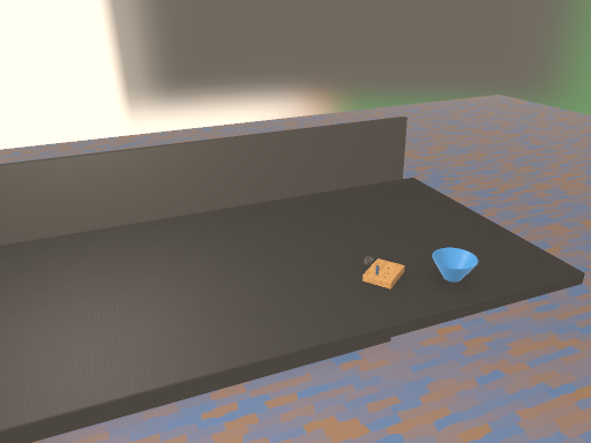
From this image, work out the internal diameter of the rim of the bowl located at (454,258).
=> around 86 millimeters
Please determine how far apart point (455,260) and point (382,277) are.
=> around 168 millimeters
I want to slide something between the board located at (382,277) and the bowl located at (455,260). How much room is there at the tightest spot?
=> around 62 millimeters
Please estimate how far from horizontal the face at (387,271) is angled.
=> around 0°
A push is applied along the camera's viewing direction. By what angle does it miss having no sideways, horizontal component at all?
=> around 65°
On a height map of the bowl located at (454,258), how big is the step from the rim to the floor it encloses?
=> around 39 millimeters
